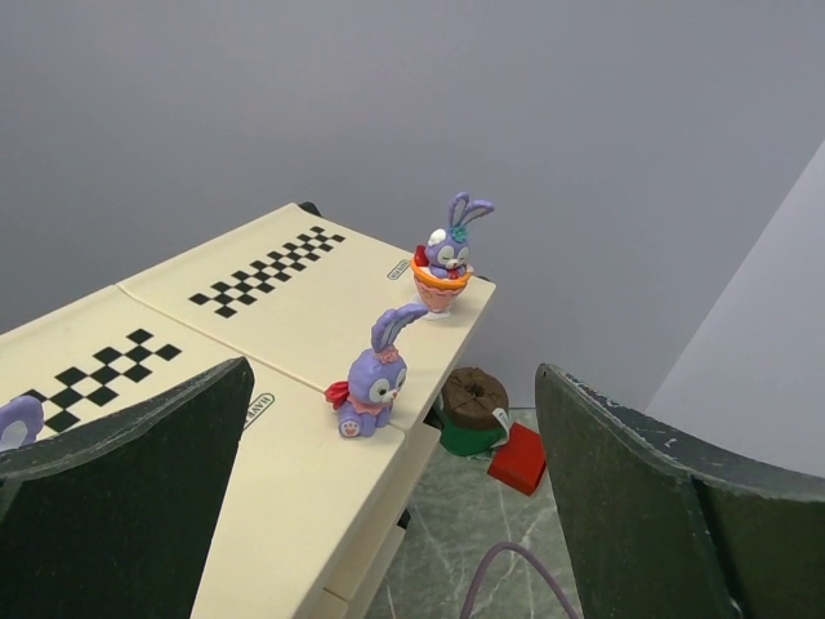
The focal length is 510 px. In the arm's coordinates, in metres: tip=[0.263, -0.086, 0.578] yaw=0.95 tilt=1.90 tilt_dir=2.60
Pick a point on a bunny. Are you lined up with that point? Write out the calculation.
Bunny: at (362, 399)
Spot straight below the gripper: (323, 612)
Offset right in the image ~ 0.000 m
Offset up in the image ~ 0.097 m
Image right, in the arm's axes = (cos(yaw), sin(yaw)) = (cos(0.95), sin(0.95)) = (0.582, 0.813)
Image up, in the arm's axes = (-sin(yaw), cos(yaw)) = (-0.813, 0.582)
Move = offset right * image right + offset up * image up = 0.000 * (0.582, 0.813) + 0.097 * (-0.813, 0.582) = (-0.079, 0.056) m
Target = tip + move = (0.263, -0.086) + (-0.079, 0.056) = (0.184, -0.030) m
Distance to move = sqrt((-0.079)**2 + 0.056**2) = 0.097 m
Lined up (within 0.02 m)? 0.097 >= 0.02, so no
